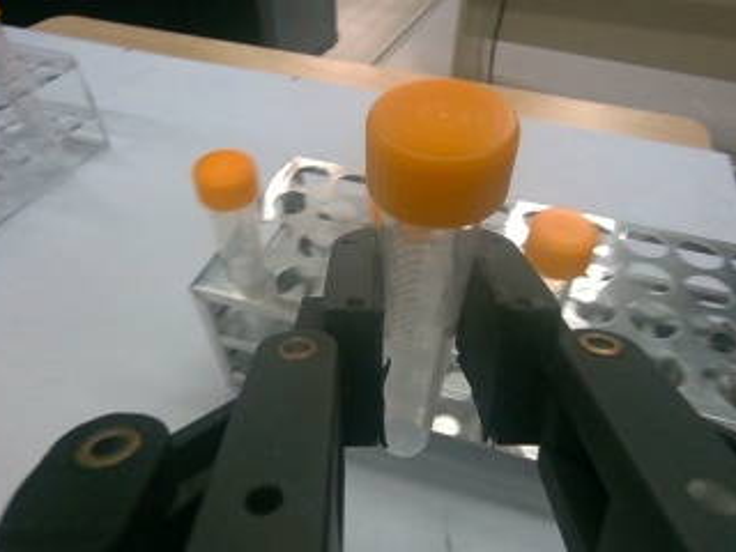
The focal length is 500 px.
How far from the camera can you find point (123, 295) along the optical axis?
0.299 m

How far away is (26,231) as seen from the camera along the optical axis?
1.108 ft

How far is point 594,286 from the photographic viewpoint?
0.202m

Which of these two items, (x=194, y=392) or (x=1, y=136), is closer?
(x=194, y=392)

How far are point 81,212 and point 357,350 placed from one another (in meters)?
0.342

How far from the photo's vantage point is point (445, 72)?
2.132m

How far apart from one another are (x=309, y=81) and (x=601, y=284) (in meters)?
0.385

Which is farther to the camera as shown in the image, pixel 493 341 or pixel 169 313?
pixel 169 313

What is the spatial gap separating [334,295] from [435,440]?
0.575 feet

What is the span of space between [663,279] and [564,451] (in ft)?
0.543

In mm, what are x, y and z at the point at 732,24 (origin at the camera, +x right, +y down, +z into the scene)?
(928, -642, 1233)

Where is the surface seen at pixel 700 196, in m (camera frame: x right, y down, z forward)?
(0.251, -0.060, 0.368)

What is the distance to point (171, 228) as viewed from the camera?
0.340 meters

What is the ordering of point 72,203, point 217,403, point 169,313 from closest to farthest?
point 217,403 → point 169,313 → point 72,203

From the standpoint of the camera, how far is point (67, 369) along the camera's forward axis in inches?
10.36

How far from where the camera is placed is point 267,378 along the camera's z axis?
67 mm

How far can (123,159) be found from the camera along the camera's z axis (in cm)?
39.8

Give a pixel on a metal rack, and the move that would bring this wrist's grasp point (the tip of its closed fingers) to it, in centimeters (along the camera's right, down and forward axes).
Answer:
[702,302], offset (12.3, 0.4, 8.5)
